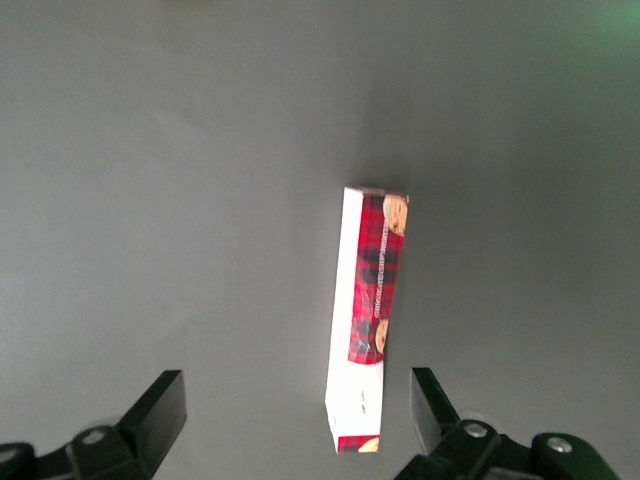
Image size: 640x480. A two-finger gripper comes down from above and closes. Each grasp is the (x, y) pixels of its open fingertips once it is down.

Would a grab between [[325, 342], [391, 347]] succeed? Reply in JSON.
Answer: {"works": true}

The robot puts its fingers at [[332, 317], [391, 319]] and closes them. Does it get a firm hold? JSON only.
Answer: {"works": true}

